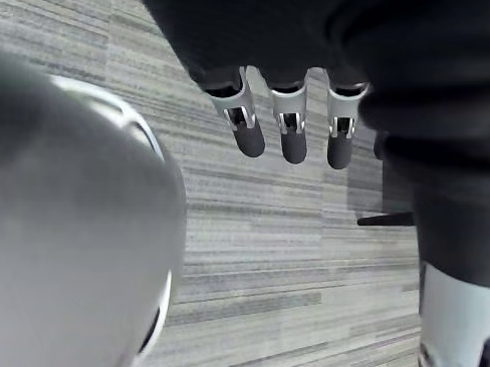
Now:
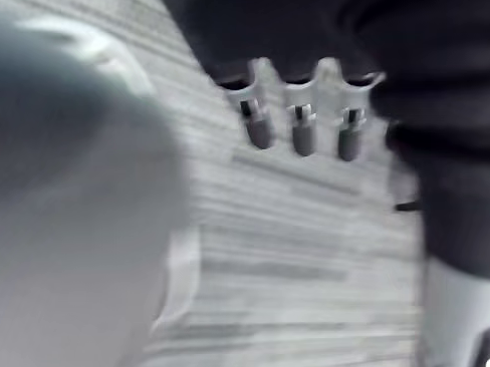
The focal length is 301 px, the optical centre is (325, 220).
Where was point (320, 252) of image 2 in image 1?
[292, 281]
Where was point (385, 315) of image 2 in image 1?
[364, 325]
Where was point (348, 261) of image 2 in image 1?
[322, 283]
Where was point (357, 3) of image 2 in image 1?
on the gripper
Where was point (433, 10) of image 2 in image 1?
on the gripper
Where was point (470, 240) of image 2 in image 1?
on the gripper
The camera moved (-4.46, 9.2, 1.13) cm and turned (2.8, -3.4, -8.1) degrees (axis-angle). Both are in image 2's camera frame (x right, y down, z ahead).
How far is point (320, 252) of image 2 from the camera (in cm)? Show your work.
Match in image 1: (292, 281)
Lens distortion: small
Without the rotation = (292, 281) rotated by (-2.8, 3.4, 8.1) degrees = (300, 292)
Parallax in y = 292 - 252 = 40 px
Pixels from centre = 292 - 220 = 72 px
Depth = (focal length * move down - pixels from centre * move ahead) / parallax = (301 * 9.2 - 72 * 1.13) / 40 = (2769.2 - 81.36) / 40 = 2687.84 / 40 = 67.2 cm
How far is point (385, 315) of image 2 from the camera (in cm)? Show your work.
Match in image 1: (364, 325)
Lens distortion: small
Without the rotation = (364, 325) rotated by (-2.8, 3.4, 8.1) degrees = (366, 349)
Parallax in y = 349 - 315 = 34 px
Pixels from centre = 349 - 220 = 129 px
Depth = (focal length * move down - pixels from centre * move ahead) / parallax = (301 * 9.2 - 129 * 1.13) / 34 = (2769.2 - 145.77) / 34 = 2623.43 / 34 = 77.2 cm
